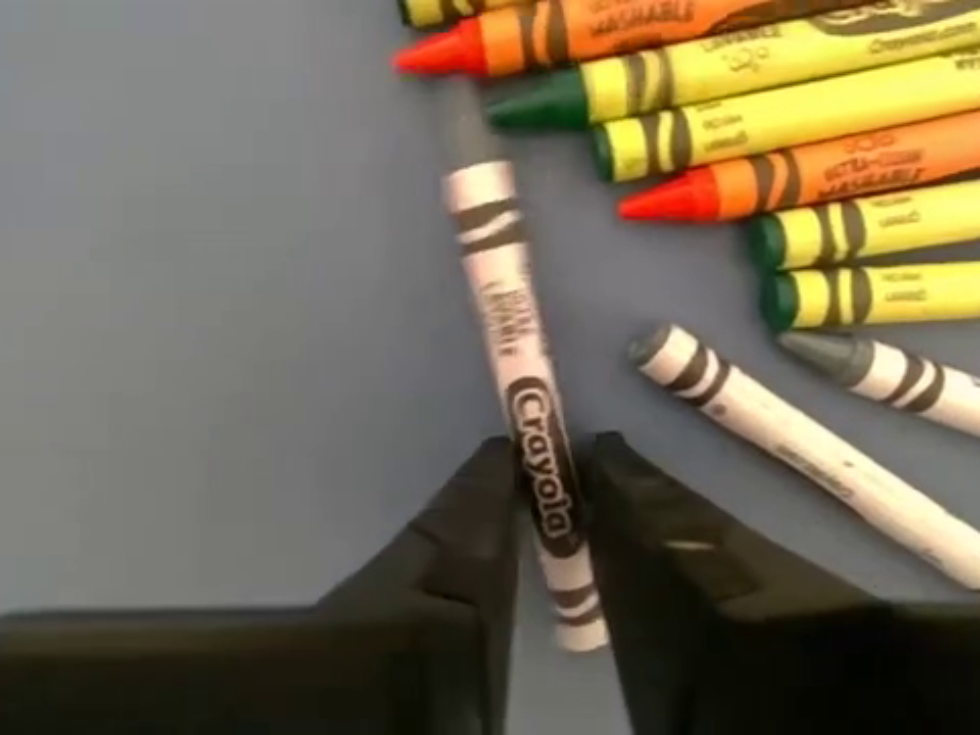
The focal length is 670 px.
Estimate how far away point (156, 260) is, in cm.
10.5
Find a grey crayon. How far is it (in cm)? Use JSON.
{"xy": [513, 348], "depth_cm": 10.0}
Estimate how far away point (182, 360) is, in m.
0.11
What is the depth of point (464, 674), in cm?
6.0
